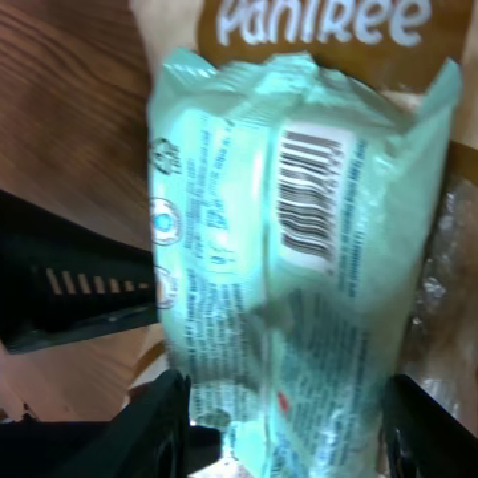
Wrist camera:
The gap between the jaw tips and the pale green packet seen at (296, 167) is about 1.9 in.
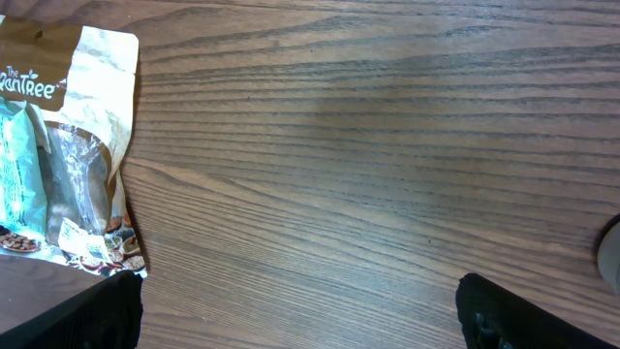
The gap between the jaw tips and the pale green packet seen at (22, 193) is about 11.4 in.
